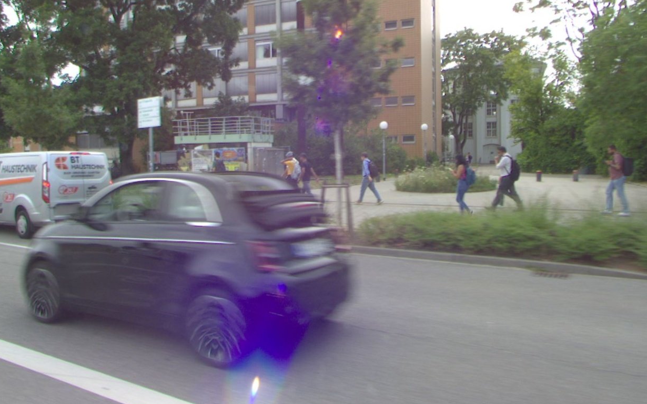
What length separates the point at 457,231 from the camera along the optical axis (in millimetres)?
9196

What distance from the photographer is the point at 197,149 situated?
84.7ft

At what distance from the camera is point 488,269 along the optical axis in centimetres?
820

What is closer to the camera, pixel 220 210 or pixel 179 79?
pixel 220 210

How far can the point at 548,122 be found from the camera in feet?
135

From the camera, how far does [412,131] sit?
1989 inches

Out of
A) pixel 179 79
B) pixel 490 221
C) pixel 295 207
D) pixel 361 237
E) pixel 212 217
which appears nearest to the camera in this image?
pixel 295 207

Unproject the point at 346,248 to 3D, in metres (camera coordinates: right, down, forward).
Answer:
(0.19, 0.37, 4.29)

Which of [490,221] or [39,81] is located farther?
[39,81]

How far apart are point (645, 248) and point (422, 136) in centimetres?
4366

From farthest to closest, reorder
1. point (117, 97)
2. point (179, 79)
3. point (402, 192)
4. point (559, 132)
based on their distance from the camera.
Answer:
1. point (179, 79)
2. point (559, 132)
3. point (117, 97)
4. point (402, 192)

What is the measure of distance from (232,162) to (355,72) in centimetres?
1606

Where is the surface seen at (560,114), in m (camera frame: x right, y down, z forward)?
(19.67, -7.03, 43.74)

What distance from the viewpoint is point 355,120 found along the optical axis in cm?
1010

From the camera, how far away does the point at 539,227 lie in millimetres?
8945

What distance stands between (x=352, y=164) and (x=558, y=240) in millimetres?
26693

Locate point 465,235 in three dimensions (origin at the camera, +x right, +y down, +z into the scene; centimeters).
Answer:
(243, 54, 906)

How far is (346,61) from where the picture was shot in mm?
10418

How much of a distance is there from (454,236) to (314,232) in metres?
5.97

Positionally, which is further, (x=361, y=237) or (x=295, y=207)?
(x=361, y=237)

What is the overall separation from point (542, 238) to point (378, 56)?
450 cm

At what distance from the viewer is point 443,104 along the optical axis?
7243cm

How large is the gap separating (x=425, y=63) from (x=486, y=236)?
4592 cm
